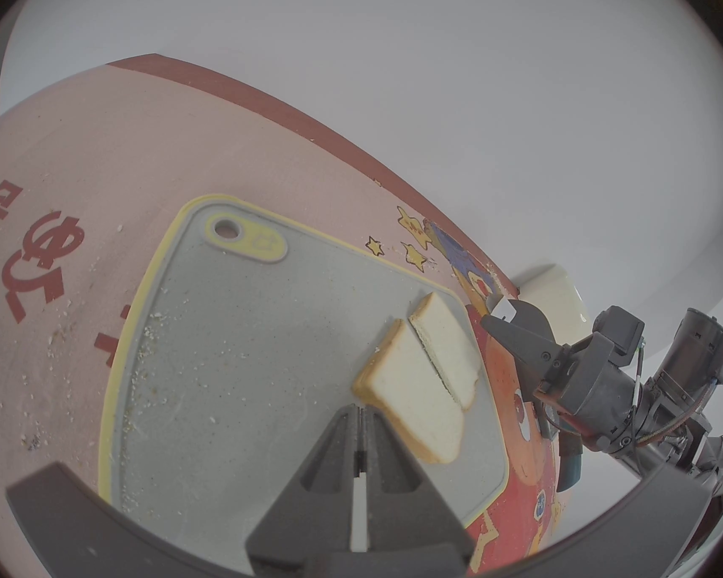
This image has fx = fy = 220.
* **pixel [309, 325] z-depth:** 10.4 centimeters
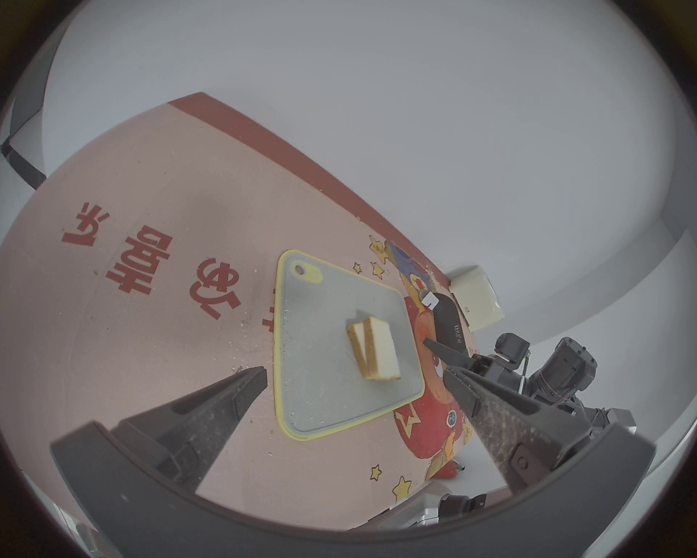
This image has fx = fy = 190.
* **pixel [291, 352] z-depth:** 11.3 centimeters
